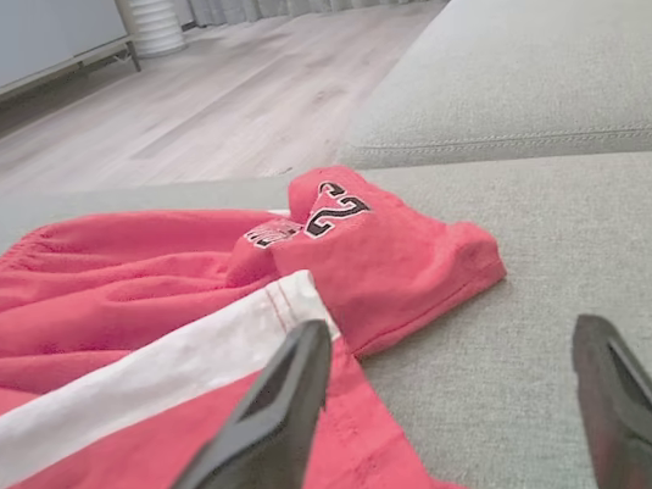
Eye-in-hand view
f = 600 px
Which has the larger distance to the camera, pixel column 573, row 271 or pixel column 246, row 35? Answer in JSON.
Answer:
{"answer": "pixel column 246, row 35"}
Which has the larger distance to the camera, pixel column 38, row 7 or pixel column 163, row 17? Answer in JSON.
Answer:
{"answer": "pixel column 163, row 17"}
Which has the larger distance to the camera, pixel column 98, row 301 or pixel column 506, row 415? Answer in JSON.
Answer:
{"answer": "pixel column 98, row 301"}
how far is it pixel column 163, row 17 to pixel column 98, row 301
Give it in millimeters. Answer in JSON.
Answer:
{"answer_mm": 3414}
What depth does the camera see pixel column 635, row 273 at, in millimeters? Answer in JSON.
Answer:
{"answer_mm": 244}
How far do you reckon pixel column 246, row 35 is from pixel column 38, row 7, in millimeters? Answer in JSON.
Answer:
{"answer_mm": 1150}
